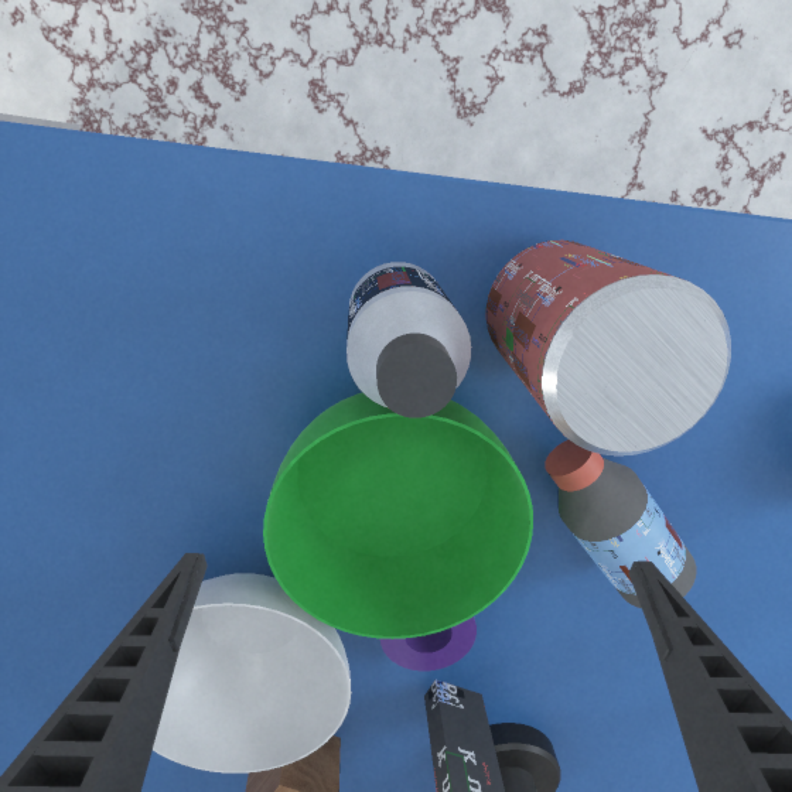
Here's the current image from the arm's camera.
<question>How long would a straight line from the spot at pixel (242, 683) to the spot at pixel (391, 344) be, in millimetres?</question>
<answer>approx. 295 millimeters</answer>
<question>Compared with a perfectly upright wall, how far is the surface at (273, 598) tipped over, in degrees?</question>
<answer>approx. 9 degrees</answer>
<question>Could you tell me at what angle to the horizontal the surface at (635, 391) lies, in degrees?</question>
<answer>approx. 0 degrees</answer>
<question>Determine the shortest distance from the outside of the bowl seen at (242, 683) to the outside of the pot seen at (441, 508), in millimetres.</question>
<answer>approx. 5 millimeters</answer>
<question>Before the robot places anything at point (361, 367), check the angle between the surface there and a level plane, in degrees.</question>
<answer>approx. 58 degrees</answer>
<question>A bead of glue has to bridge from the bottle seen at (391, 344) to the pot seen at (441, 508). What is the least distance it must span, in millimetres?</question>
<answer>approx. 7 millimeters</answer>
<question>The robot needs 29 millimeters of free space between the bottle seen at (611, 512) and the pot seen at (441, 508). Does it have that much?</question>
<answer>no</answer>
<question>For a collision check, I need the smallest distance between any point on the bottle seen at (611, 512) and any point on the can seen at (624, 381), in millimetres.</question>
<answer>approx. 39 millimeters</answer>
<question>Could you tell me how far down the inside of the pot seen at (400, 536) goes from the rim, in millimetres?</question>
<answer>approx. 58 millimeters</answer>
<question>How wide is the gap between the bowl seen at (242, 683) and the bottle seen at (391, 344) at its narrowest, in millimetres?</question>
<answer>approx. 137 millimeters</answer>
